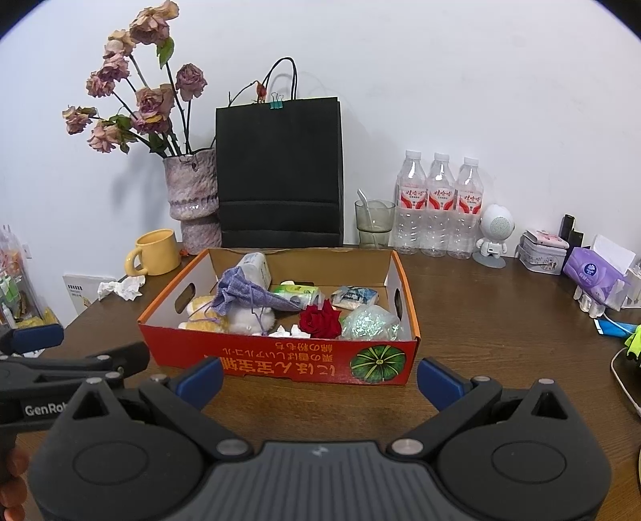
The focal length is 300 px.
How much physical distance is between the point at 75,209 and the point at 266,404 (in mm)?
1054

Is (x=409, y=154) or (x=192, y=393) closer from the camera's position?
(x=192, y=393)

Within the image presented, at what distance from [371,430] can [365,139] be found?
552 millimetres

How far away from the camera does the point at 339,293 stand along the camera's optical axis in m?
0.452

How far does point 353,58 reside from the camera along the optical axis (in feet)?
1.582

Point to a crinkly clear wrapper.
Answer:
[371,321]

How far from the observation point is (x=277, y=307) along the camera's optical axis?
399 millimetres

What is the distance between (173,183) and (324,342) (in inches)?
19.97

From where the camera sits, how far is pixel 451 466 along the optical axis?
0.047m

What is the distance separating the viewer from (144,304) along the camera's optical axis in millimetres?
483

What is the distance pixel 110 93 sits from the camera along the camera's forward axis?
41.0 centimetres

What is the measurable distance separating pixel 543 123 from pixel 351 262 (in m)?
0.565

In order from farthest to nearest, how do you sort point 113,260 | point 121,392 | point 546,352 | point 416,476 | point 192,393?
1. point 113,260
2. point 546,352
3. point 192,393
4. point 121,392
5. point 416,476

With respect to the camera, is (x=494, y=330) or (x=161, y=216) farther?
(x=161, y=216)

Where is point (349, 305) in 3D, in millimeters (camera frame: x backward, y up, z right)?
(-448, -25, 43)

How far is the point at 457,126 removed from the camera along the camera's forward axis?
518 mm

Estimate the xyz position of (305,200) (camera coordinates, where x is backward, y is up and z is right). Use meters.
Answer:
(-0.549, 0.169, -0.030)

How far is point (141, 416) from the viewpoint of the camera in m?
0.072
